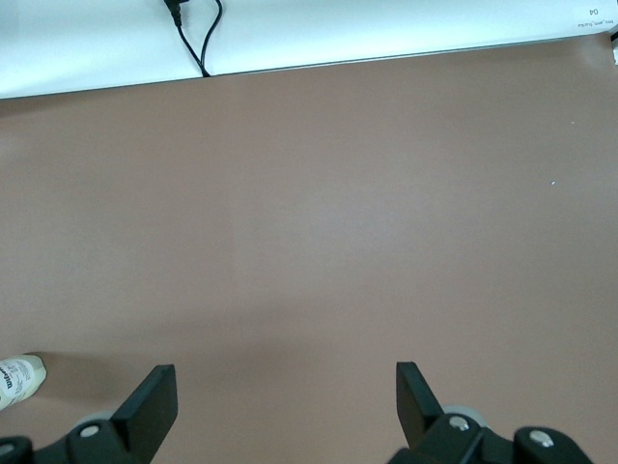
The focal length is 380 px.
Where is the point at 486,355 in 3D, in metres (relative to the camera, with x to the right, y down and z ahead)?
(0.306, 0.213, 0.650)

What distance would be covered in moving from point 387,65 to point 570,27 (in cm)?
34.2

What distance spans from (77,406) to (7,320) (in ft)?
0.633

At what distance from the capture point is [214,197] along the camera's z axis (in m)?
0.662

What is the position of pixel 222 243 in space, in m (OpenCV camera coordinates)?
(-0.156, 0.017, 0.656)

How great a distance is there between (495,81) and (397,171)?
0.252 m

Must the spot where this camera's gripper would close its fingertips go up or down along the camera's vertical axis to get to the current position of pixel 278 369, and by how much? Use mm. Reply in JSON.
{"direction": "down", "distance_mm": 175}

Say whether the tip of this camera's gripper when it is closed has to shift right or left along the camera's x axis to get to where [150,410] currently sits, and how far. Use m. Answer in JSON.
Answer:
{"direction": "left", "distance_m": 0.043}

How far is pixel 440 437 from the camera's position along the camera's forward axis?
0.099m

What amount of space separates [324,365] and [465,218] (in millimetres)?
359

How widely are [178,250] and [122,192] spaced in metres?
0.145

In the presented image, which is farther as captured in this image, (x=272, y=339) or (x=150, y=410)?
(x=272, y=339)

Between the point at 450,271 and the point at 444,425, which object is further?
the point at 450,271

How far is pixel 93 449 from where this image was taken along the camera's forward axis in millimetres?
96

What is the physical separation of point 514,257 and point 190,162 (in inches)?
23.65

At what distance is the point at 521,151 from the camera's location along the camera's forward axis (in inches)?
26.57

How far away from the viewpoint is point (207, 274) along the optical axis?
65.2 cm

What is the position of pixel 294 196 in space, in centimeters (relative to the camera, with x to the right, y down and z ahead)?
(-2.9, -6.5, 66.4)

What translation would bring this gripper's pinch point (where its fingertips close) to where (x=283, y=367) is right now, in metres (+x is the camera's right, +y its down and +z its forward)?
(-0.037, 0.172, 0.479)

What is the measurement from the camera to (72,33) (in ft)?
2.123

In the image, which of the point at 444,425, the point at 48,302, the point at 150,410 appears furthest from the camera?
the point at 48,302

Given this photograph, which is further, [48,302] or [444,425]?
[48,302]

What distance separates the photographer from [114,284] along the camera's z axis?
0.648 m

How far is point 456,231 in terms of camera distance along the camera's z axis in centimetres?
66.4

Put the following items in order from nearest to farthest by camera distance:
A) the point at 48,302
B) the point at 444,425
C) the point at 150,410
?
the point at 444,425 < the point at 150,410 < the point at 48,302

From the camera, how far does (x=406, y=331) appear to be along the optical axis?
25.60 inches

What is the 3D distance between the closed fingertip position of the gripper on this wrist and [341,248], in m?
0.500
